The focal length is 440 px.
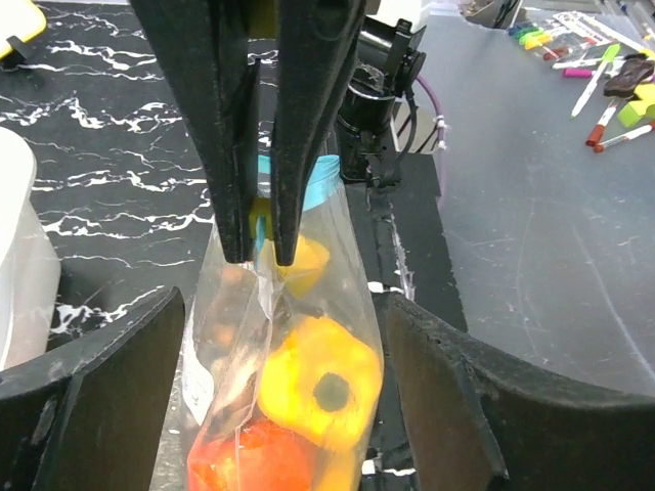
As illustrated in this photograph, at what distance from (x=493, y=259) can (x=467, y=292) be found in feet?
0.184

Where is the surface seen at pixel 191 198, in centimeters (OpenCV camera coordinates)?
(-14.6, -5.0, 46.6)

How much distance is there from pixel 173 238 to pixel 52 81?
0.949 ft

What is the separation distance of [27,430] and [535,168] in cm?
60.8

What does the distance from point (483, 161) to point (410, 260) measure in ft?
0.618

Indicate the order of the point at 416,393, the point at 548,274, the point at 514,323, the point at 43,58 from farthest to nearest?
the point at 43,58
the point at 548,274
the point at 514,323
the point at 416,393

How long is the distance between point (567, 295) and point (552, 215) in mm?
104

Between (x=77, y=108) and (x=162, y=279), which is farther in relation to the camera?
(x=77, y=108)

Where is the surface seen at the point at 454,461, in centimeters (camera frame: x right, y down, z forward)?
(2.6, 4.5, 9.2)

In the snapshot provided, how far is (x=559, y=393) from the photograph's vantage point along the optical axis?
0.073m

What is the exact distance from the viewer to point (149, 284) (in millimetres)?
407

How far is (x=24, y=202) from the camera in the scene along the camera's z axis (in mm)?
274

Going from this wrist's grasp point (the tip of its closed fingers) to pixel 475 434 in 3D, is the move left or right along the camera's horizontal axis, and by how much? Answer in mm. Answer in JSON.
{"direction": "right", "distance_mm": 42}

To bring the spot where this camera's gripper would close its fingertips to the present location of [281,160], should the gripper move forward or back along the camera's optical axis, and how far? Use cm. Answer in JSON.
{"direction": "back", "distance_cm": 3.0}

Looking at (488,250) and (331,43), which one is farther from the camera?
(488,250)

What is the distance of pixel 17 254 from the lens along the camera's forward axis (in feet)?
0.885

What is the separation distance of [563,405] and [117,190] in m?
0.480

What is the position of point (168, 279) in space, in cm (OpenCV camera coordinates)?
(-15.3, 3.3, 41.4)

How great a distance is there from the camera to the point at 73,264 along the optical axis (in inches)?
15.96

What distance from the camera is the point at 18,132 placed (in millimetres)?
477

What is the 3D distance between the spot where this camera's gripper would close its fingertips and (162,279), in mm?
301

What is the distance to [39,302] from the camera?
0.335 m

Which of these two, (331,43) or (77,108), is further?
(77,108)

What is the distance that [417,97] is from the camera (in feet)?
1.990

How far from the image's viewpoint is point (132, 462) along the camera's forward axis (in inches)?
4.08

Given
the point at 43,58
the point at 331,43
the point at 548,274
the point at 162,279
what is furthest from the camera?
the point at 43,58

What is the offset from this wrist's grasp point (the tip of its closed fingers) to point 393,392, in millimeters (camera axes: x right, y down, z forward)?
(73, 110, 247)
